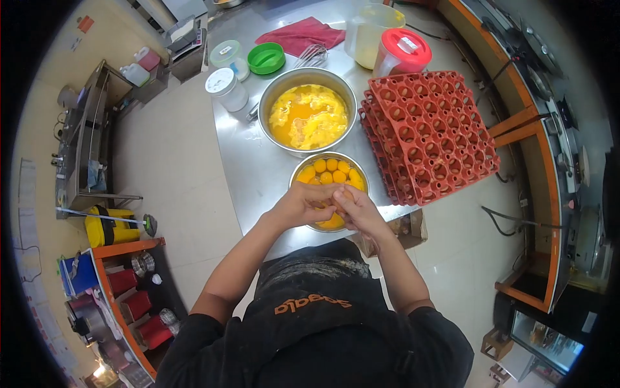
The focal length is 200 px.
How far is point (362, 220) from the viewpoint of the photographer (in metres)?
0.37

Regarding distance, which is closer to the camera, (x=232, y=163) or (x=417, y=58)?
(x=417, y=58)

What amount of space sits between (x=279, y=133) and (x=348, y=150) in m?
0.20

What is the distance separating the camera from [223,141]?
567mm

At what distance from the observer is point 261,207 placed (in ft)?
1.81

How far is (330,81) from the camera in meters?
0.45

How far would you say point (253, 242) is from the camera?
35.0 cm

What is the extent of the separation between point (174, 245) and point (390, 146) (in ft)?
6.63

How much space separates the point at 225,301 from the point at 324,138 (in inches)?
17.48

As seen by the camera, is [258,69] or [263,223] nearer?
[263,223]

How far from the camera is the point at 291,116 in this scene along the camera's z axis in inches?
19.77

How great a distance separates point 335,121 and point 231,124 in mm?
329

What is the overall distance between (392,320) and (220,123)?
0.68 metres

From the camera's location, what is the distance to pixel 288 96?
50.8 centimetres

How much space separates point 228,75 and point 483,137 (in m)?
0.70

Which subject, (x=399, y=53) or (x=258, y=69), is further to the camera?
(x=258, y=69)

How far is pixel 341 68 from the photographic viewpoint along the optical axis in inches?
23.08

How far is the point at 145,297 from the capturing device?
1.28m

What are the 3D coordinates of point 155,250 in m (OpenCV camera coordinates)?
(-1.593, 0.534, 1.445)

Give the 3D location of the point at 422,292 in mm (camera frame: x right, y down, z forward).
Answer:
(228, 203, 343)

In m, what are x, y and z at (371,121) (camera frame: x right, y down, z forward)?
(0.140, -0.185, 0.456)
